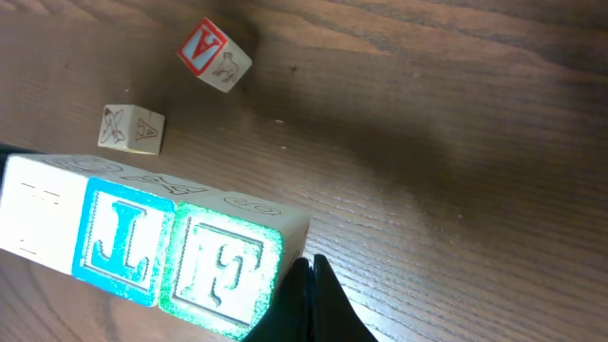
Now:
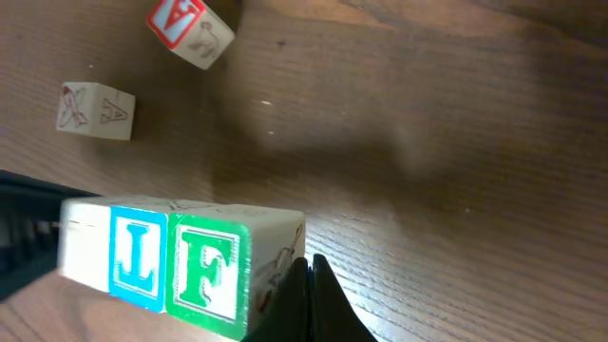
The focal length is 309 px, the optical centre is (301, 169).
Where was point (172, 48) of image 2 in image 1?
[198, 75]
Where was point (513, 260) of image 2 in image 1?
[503, 262]
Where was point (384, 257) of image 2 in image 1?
[385, 259]
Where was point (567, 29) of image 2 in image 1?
[544, 55]
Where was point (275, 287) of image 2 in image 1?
moved
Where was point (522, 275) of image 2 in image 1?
[512, 275]
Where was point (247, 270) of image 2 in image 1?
moved
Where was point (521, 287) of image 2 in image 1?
[510, 286]
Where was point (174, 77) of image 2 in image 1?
[199, 99]
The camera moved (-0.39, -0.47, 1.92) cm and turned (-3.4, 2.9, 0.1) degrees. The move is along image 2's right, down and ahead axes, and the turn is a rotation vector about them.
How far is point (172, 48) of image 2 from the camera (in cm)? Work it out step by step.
Match in image 1: (198, 75)
Lens distortion: small
With the camera's turn undone = (198, 75) rotated by (3.4, -2.9, -0.1) degrees = (178, 53)
Parallax in x = 178 − 172 = 6 px, too small to triangulate
Estimated depth ≈ 16.2 cm
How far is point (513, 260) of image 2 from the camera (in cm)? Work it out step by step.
Match in image 1: (503, 262)
Lens distortion: small
With the camera's turn undone = (503, 262) rotated by (3.4, -2.9, -0.1) degrees = (479, 240)
Parallax in x = 479 − 513 = -34 px
Pixels from centre = 479 − 301 = 178 px
Depth = (focal length × move right − pixels from centre × move ahead) ÷ parallax = (309 × (-0.39) − 178 × 1.92) ÷ (-34) = (-120.51 − 341.76) ÷ (-34) = -462.27 ÷ (-34) = 13.6 cm
